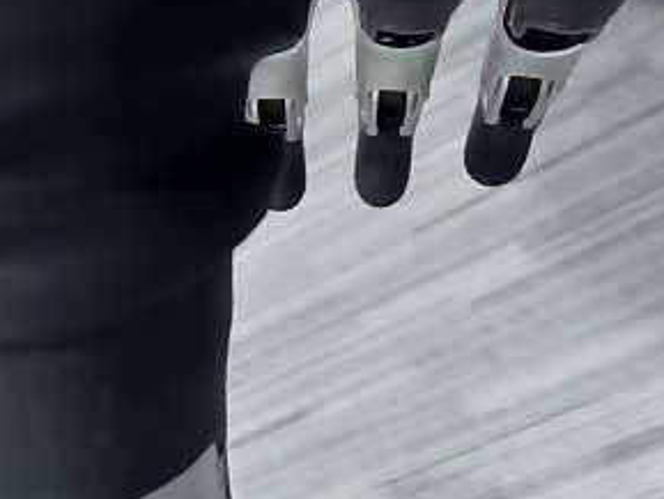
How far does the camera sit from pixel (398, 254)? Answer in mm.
716 mm.

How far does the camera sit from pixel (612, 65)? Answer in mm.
712 mm.

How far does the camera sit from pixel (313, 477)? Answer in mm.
641 mm.

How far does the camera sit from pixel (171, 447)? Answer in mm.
60 mm.

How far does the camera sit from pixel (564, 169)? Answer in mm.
683 mm.

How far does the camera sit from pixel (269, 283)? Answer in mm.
768 mm.

